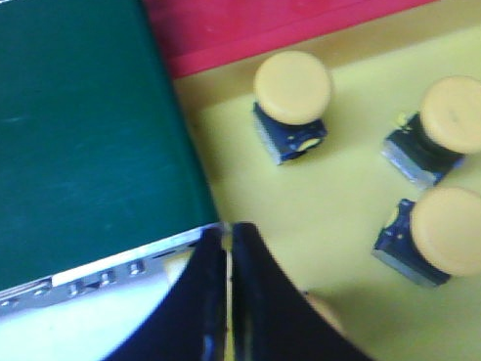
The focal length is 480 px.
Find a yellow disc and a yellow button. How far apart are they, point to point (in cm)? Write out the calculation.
Yellow disc: pixel (293, 81), depth ≈ 22.9 cm
Yellow button: pixel (460, 111), depth ≈ 22.3 cm
Gap in the image plane ≈ 7.7 cm
Depth gap = 22.9 − 22.3 = 0.6 cm
Distance = √(gap in the image plane² + depth gap²) = √(7.7² + 0.6²) = 7.7 cm
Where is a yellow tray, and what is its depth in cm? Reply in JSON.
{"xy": [320, 206], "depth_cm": 28.5}
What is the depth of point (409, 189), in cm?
28.6
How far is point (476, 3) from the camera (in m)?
0.306
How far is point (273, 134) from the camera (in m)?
0.266
